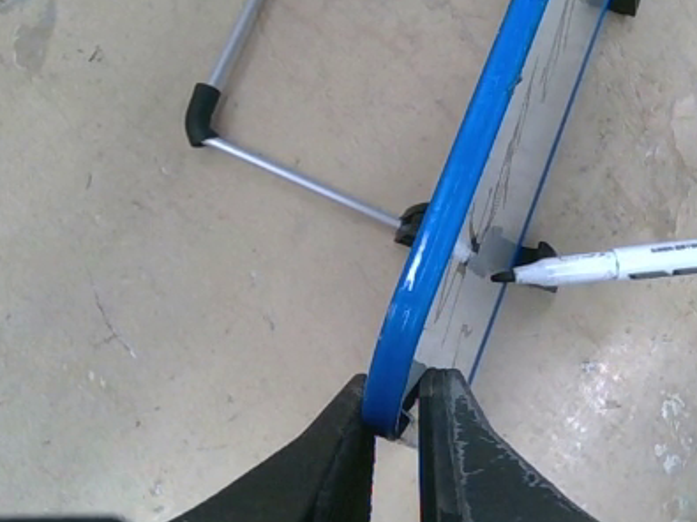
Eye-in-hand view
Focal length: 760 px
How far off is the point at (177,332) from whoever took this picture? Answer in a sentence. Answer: From where the picture was taken, the point at (177,332) is about 318 mm away.
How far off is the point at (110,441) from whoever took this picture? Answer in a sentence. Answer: From where the picture was taken, the point at (110,441) is about 308 mm away.
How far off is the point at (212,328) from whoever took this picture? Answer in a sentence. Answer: From where the picture was taken, the point at (212,328) is about 319 mm away.
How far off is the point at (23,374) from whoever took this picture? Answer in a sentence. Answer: From where the picture was taken, the point at (23,374) is about 310 mm away.
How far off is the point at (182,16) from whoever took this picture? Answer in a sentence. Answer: From where the picture was taken, the point at (182,16) is about 342 mm away.
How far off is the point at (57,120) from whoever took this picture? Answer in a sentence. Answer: From where the picture was taken, the point at (57,120) is about 328 mm away.
